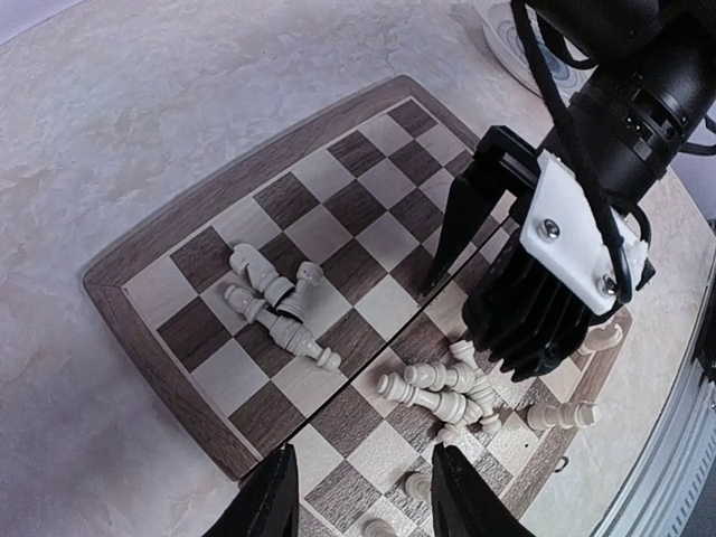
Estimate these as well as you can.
Should the end effector go left or right so it's aligned with the square wooden chessboard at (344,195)? Tell me briefly.
It's left for the square wooden chessboard.
Tell me the along-axis distance from the gripper's tips to the square wooden chessboard. Answer in millimeters. Tell me briefly.
The square wooden chessboard is 180 mm ahead.
